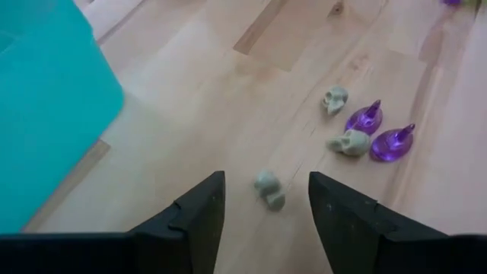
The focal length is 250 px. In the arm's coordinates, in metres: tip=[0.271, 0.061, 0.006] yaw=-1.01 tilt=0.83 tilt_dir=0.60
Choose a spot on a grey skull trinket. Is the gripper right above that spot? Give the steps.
Grey skull trinket: at (269, 189)
Where the gripper would land: (267, 192)
Error right in the picture ≈ 0.001 m
Error up in the picture ≈ 0.000 m
Picture right, in the arm's axes = (cos(yaw), sin(yaw)) = (cos(-1.01), sin(-1.01)) = (0.532, -0.847)
Picture up, in the arm's axes = (-sin(yaw), cos(yaw)) = (0.847, 0.532)
Move = error right · picture right + error up · picture up = 0.001 · (0.532, -0.847) + 0.000 · (0.847, 0.532) = (0.001, -0.001) m
Goal = tip + move = (0.271, 0.061) + (0.001, -0.001) = (0.272, 0.060) m
Distance to move = √(0.001² + (-0.001)²) = 0.001 m
Lined up (within 0.02 m)? 0.001 < 0.02, so yes
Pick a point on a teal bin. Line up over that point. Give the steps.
Teal bin: at (46, 99)
Where the gripper would land: (267, 192)
Error right in the picture ≈ -0.095 m
Error up in the picture ≈ 0.030 m
Picture right, in the arm's axes = (cos(yaw), sin(yaw)) = (cos(-1.01), sin(-1.01)) = (0.532, -0.847)
Picture up, in the arm's axes = (-sin(yaw), cos(yaw)) = (0.847, 0.532)
Move = error right · picture right + error up · picture up = -0.095 · (0.532, -0.847) + 0.030 · (0.847, 0.532) = (-0.025, 0.096) m
Goal = tip + move = (0.271, 0.061) + (-0.025, 0.096) = (0.246, 0.157) m
Distance to move = √((-0.025)² + 0.096²) = 0.099 m
Lined up to begin with (within 0.02 m)? 0.099 ≥ 0.02, so no
